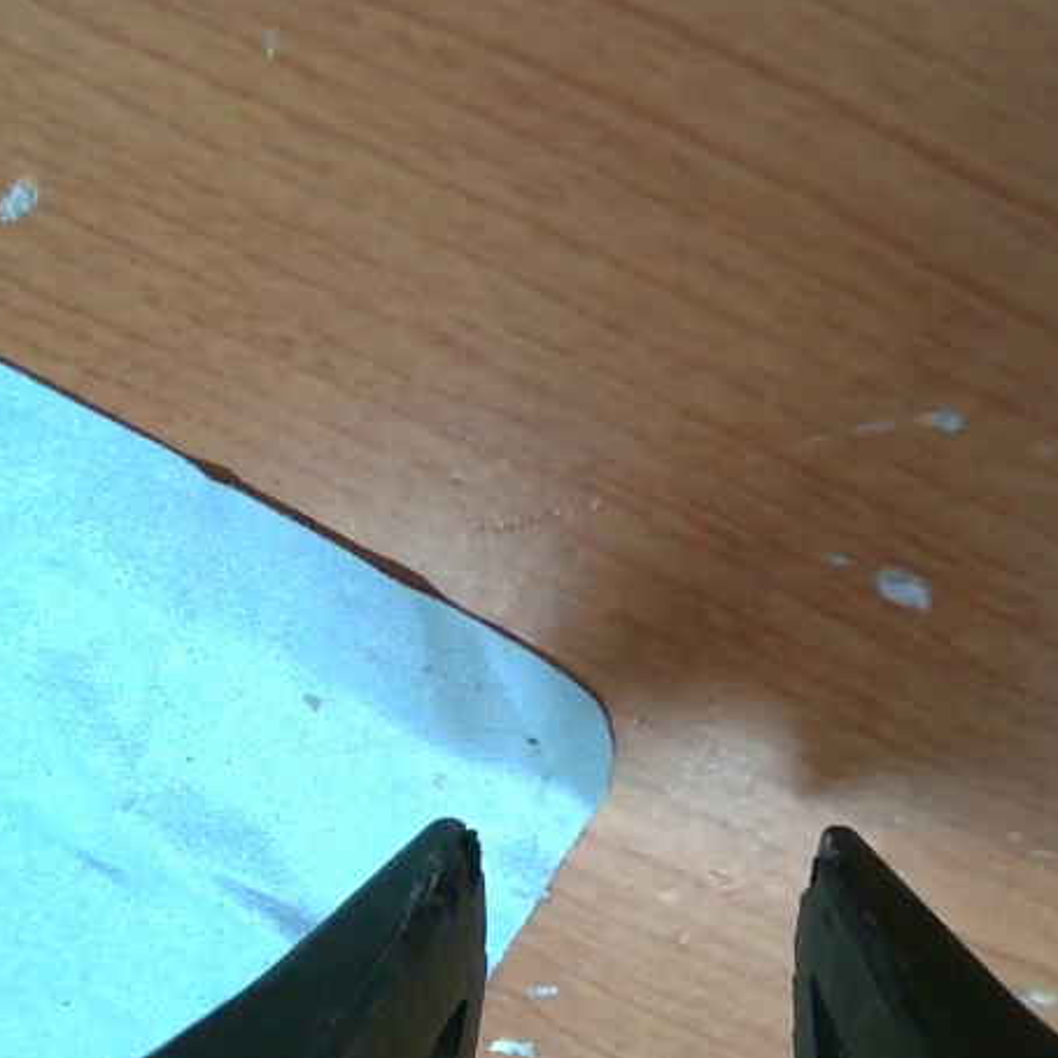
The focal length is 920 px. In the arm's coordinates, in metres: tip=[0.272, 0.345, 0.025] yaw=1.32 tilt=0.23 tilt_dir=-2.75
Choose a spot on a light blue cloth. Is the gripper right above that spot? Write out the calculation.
Light blue cloth: at (175, 721)
Spot straight below the gripper: (664, 788)
Gap right in the image ≈ -0.061 m
Gap up in the image ≈ 0.006 m
Image right, in the arm's axes = (cos(yaw), sin(yaw)) = (cos(1.32), sin(1.32)) = (0.248, 0.969)
Image up, in the arm's axes = (-sin(yaw), cos(yaw)) = (-0.969, 0.248)
Move = gap right * image right + gap up * image up = -0.061 * (0.248, 0.969) + 0.006 * (-0.969, 0.248) = (-0.021, -0.058) m
Goal = tip + move = (0.272, 0.345) + (-0.021, -0.058) = (0.251, 0.287) m
Length of the move = sqrt((-0.021)^2 + (-0.058)^2) = 0.062 m
Lined up (within 0.02 m)? 0.062 >= 0.02, so no
